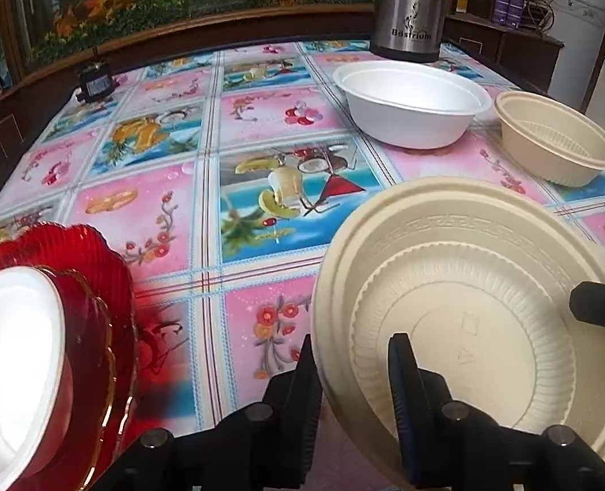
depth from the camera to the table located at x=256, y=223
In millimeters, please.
242 millimetres

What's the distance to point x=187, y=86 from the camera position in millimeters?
454 millimetres

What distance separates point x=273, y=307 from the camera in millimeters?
192 millimetres

